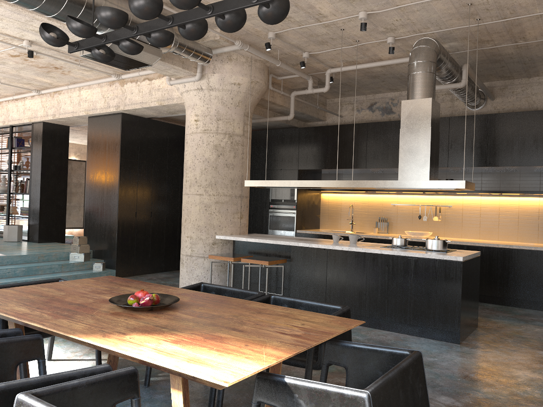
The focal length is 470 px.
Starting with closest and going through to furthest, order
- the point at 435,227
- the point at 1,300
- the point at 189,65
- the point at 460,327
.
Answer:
the point at 1,300 < the point at 460,327 < the point at 189,65 < the point at 435,227

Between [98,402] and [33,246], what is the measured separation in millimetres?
8401

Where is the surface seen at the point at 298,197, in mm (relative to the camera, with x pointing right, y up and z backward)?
(541, 123, -9507)

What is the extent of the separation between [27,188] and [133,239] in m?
3.58

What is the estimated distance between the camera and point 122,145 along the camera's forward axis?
28.2 ft

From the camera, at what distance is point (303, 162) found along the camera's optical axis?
370 inches

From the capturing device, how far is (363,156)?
8.69m

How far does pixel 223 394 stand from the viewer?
3.21 metres

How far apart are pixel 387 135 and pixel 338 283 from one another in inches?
142

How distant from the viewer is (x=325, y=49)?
7041 millimetres

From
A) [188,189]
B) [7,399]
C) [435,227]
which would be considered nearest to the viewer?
[7,399]

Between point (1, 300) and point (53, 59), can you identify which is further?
point (53, 59)

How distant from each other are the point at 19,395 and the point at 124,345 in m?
0.57

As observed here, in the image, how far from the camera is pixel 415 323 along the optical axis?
17.5 ft

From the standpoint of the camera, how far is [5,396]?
1737 mm

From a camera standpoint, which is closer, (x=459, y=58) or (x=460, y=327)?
(x=460, y=327)

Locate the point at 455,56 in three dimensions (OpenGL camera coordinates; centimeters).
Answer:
(281, 223, -716)

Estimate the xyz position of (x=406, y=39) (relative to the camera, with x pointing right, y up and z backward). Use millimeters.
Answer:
(1873, 2269, -6502)

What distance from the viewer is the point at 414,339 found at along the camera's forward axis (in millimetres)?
5223

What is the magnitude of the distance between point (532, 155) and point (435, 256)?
10.4 ft

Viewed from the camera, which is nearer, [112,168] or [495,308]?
[495,308]

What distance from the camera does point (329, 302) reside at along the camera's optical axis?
5954mm

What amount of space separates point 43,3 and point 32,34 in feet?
8.10
